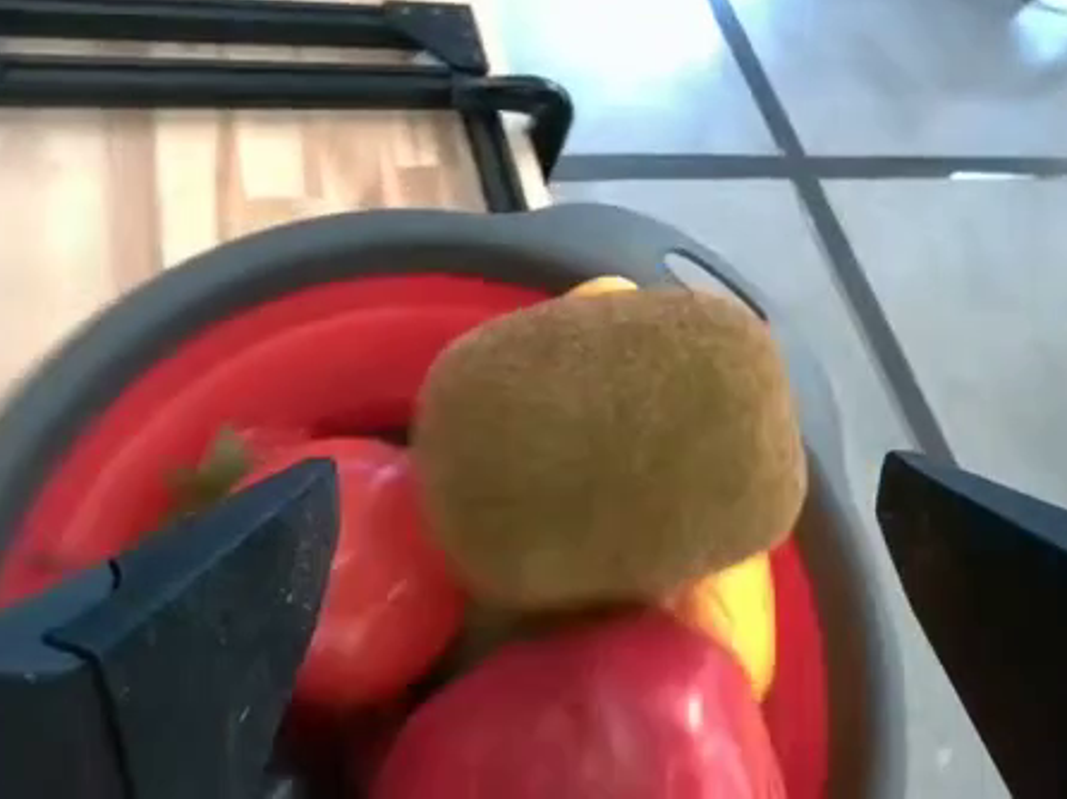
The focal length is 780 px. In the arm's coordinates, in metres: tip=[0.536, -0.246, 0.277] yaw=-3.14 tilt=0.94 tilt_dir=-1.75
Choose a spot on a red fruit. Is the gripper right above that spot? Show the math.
Red fruit: at (604, 711)
Going straight down, the gripper lands at: (570, 567)
Error right in the image: about 0.004 m
Error up in the image: about -0.024 m
Image right, in the arm's axes = (cos(yaw), sin(yaw)) = (cos(-3.14), sin(-3.14)) = (-1.000, -0.002)
Image up, in the arm's axes = (-sin(yaw), cos(yaw)) = (0.002, -1.000)
Move = error right * image right + error up * image up = 0.004 * (-1.000, -0.002) + (-0.024) * (0.002, -1.000) = (-0.004, 0.024) m
Target = tip + move = (0.536, -0.246) + (-0.004, 0.024) = (0.532, -0.222) m
Distance to move = sqrt((-0.004)^2 + 0.024^2) = 0.024 m
Lined up (within 0.02 m)? 0.024 >= 0.02, so no
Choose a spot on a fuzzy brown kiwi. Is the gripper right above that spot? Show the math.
Fuzzy brown kiwi: at (611, 453)
Going straight down, the gripper lands at: (570, 567)
Error right in the image: about 0.004 m
Error up in the image: about 0.016 m
Image right, in the arm's axes = (cos(yaw), sin(yaw)) = (cos(-3.14), sin(-3.14)) = (-1.000, -0.002)
Image up, in the arm's axes = (-sin(yaw), cos(yaw)) = (0.002, -1.000)
Move = error right * image right + error up * image up = 0.004 * (-1.000, -0.002) + 0.016 * (0.002, -1.000) = (-0.004, -0.016) m
Target = tip + move = (0.536, -0.246) + (-0.004, -0.016) = (0.532, -0.262) m
Distance to move = sqrt((-0.004)^2 + (-0.016)^2) = 0.016 m
Lined up (within 0.02 m)? 0.016 < 0.02, so yes
